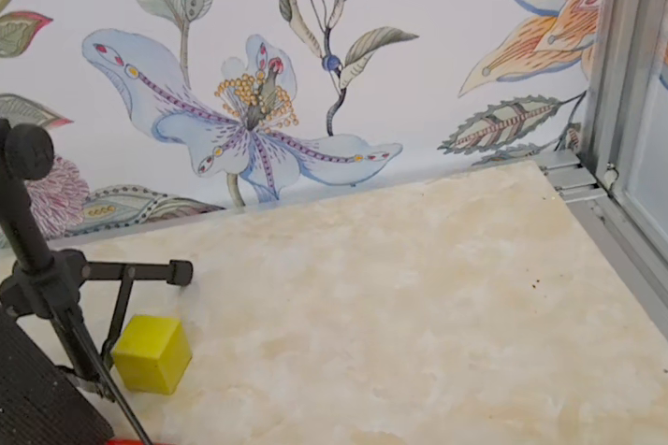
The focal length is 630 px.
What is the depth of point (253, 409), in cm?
34.7
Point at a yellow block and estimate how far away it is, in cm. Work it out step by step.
Pixel: (153, 353)
Opposite edges: (114, 350), (191, 358)
Apparent size = √((191 - 114)² + (358 - 350)²) = 77 px
Physical size ≈ 4.1 cm
Distance = focal length · physical size / apparent size = 630 · 4.1 / 77 = 33.5 cm
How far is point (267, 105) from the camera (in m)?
0.480
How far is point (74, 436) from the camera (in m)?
0.291
